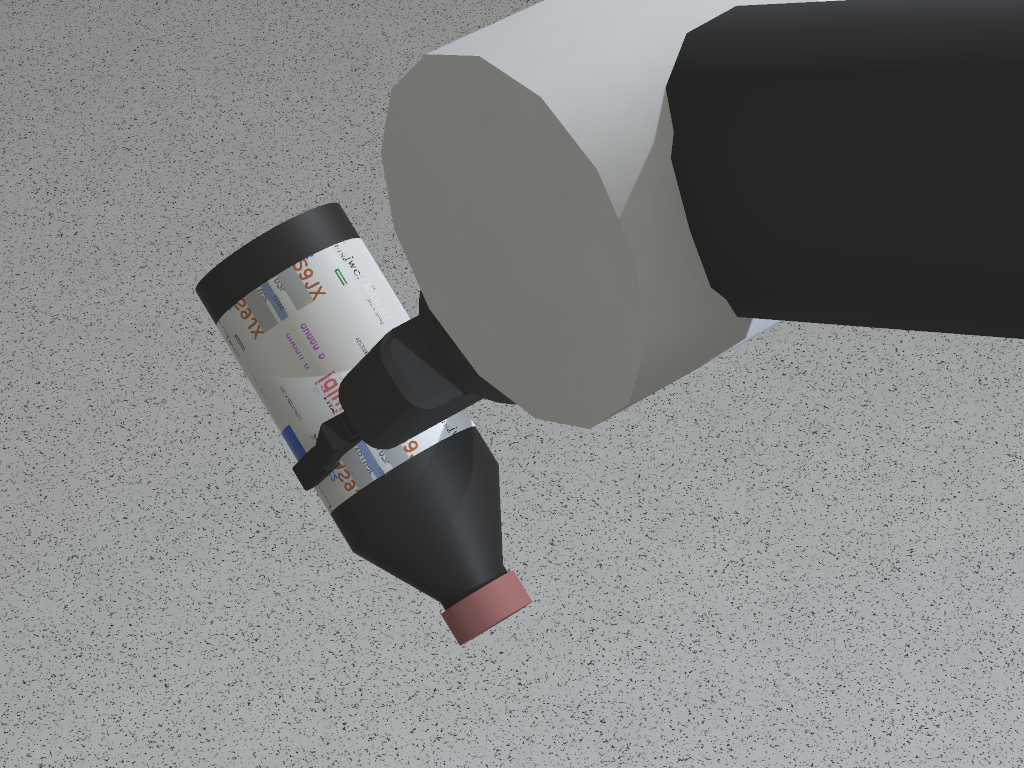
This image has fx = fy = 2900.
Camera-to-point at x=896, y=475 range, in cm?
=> 234.1
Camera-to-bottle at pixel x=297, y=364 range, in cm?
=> 100.7
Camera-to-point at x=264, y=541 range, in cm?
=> 227.9
